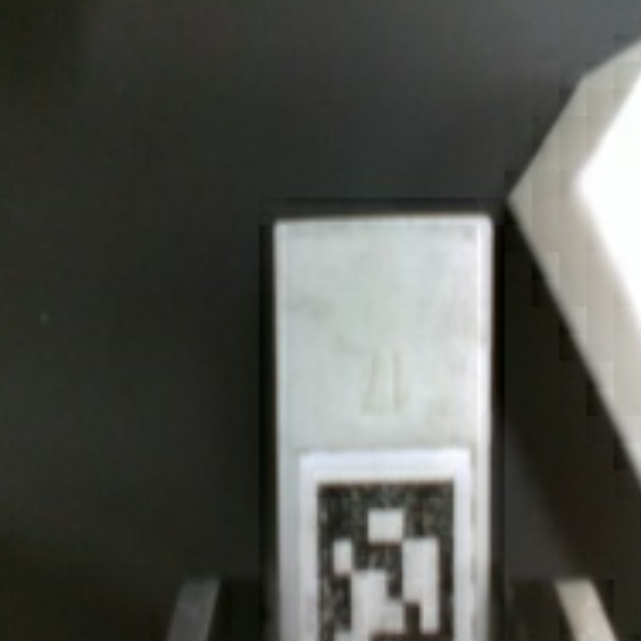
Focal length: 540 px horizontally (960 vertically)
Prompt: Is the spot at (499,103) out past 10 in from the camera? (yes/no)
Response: No.

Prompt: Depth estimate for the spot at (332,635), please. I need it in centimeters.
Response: 7.2

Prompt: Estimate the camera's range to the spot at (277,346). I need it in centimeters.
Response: 7.1

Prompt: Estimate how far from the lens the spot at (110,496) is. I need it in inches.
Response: 4.5

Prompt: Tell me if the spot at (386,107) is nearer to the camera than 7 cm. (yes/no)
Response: No.

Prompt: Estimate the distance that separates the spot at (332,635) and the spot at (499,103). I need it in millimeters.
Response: 71

